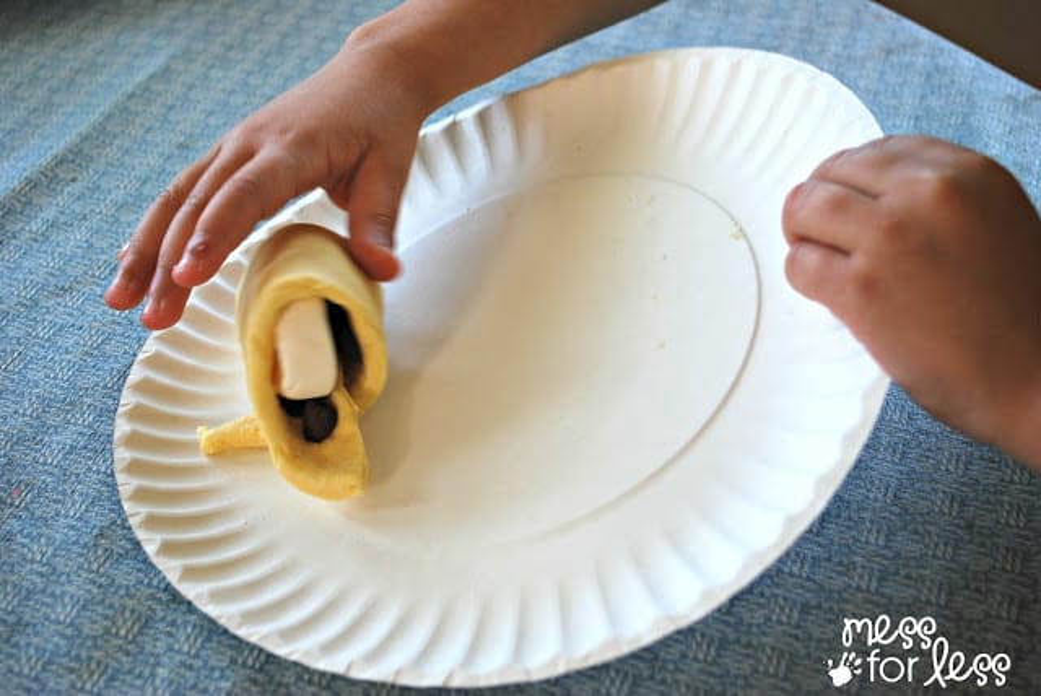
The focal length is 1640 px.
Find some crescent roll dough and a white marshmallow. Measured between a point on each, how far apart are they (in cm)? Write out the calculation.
Crescent roll dough: pixel (358, 365), depth ≈ 45.0 cm
White marshmallow: pixel (304, 350), depth ≈ 43.1 cm
Offset in the image plane ≈ 1.3 cm
Depth offset = 45.0 − 43.1 = 1.9 cm
Distance = √(offset in the image plane² + depth offset²) = √(1.3² + 1.9²) = 2.3 cm
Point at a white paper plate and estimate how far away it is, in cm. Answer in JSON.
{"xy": [537, 387], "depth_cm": 45.0}
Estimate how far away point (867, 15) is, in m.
0.61
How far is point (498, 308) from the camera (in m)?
0.48
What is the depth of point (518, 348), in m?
0.46
